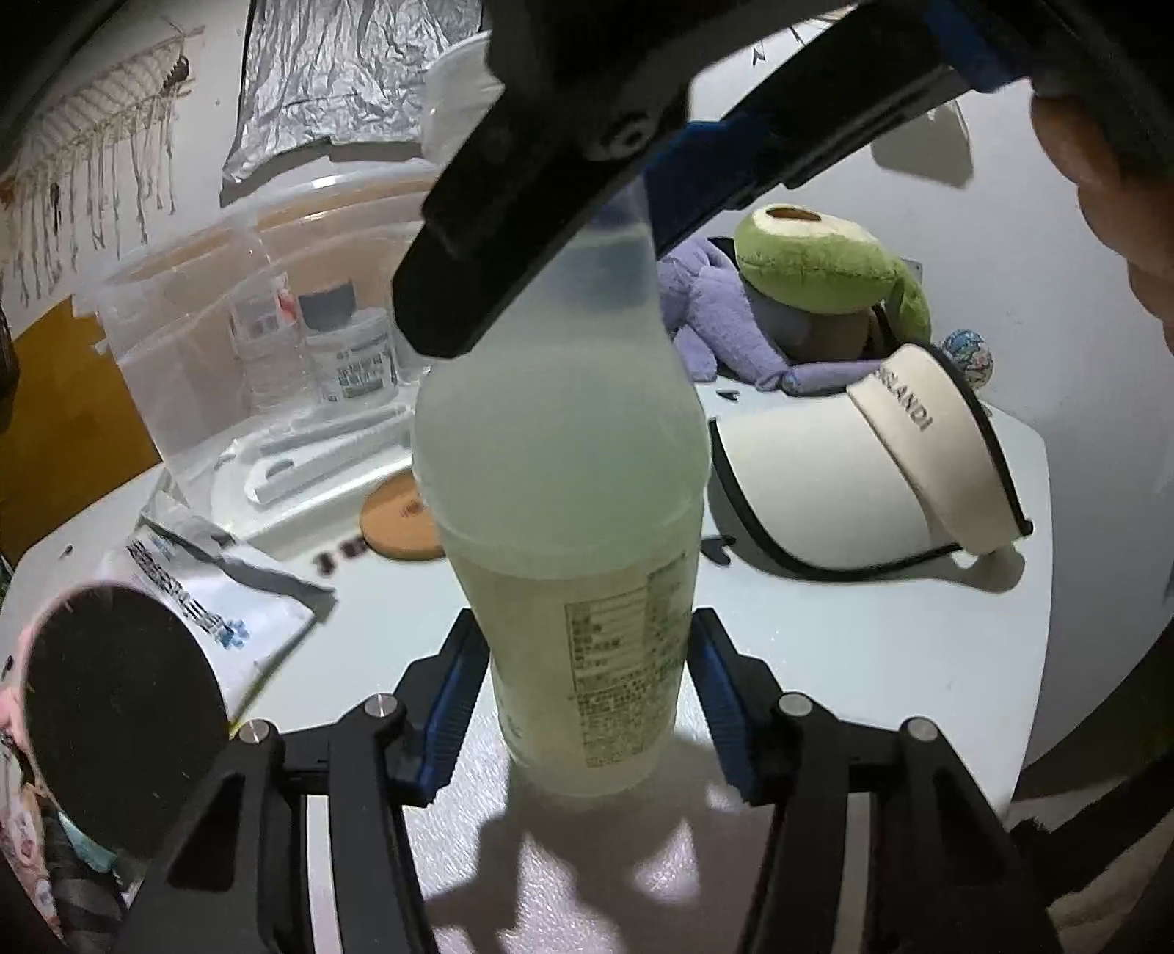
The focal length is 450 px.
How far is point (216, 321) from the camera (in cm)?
26.8
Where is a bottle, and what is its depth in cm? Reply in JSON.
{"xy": [560, 445], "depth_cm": 6.7}
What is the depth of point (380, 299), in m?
0.410
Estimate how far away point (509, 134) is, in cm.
3.5
